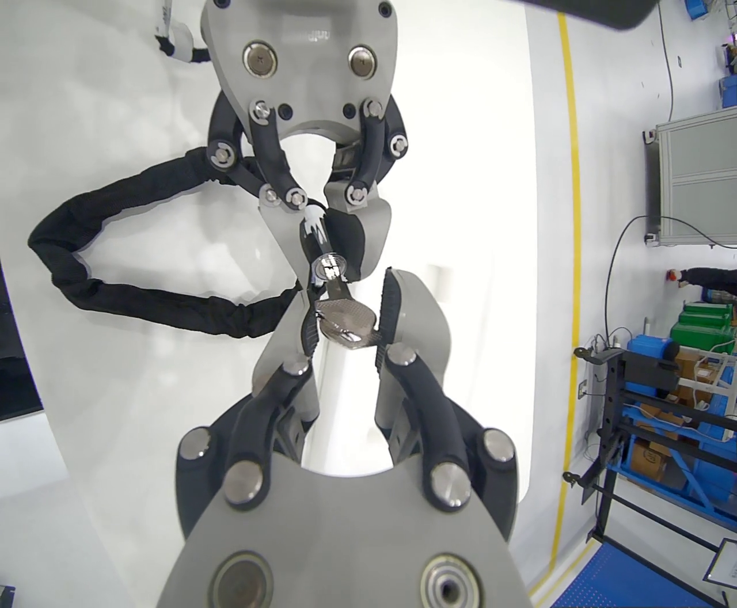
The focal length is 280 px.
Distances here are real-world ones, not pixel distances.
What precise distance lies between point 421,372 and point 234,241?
22.0cm

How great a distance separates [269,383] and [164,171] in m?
0.206

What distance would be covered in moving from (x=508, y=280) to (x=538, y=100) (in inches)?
61.60

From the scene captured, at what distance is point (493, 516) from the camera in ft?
0.180

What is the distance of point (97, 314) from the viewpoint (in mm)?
212

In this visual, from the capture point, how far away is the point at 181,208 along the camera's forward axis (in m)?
0.226

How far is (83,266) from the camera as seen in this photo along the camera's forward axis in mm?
192

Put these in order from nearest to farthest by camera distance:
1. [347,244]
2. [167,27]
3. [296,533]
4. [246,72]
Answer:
[296,533] < [246,72] < [347,244] < [167,27]

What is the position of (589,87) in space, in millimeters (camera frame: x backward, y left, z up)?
(-1570, -1519, 1306)

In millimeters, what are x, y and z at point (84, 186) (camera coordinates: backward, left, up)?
(-199, 201, 80)

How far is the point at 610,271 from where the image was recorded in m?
1.888

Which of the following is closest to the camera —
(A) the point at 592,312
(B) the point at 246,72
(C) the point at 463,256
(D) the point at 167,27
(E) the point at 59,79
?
(B) the point at 246,72

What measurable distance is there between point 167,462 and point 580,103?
7.941 ft

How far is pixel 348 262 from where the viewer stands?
136 millimetres

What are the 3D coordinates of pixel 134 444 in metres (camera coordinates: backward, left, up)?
(-0.232, 0.189, -0.132)

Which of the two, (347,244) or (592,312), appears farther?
(592,312)

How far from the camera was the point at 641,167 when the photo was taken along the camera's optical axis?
2.041m

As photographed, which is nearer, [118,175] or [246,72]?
[246,72]

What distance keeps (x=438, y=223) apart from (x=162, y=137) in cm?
25.5

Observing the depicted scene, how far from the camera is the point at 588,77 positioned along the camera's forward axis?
1.561 metres

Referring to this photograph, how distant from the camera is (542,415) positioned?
1.643m

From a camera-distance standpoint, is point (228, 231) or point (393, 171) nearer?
point (228, 231)

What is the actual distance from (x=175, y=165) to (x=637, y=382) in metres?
2.536
